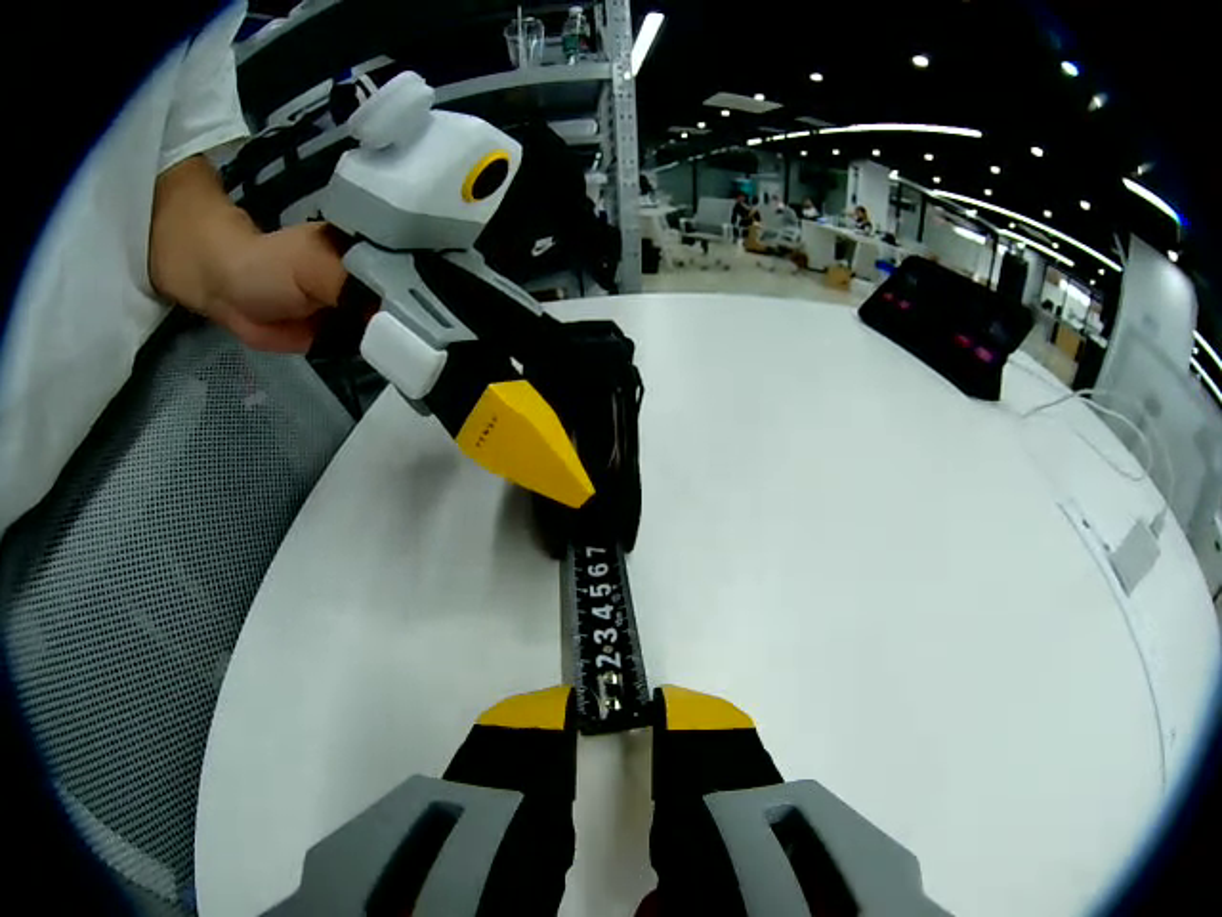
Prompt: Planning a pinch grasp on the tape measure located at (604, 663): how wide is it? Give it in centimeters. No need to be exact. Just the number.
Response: 2

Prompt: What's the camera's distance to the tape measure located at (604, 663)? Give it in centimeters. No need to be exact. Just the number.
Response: 12

